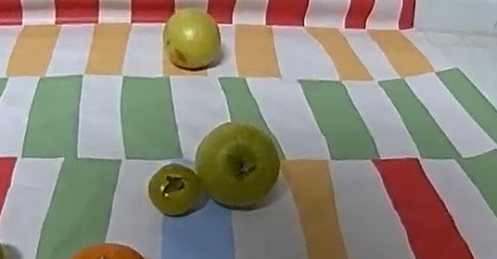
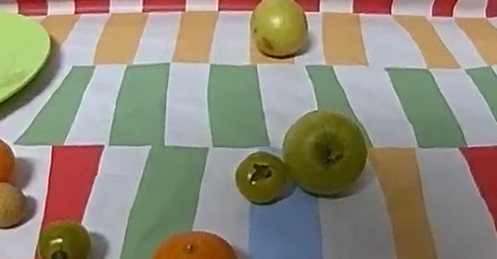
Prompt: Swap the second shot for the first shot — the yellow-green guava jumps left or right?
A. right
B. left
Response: B

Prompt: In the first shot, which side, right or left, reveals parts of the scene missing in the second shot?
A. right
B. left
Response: A

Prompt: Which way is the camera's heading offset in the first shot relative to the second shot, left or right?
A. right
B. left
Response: A

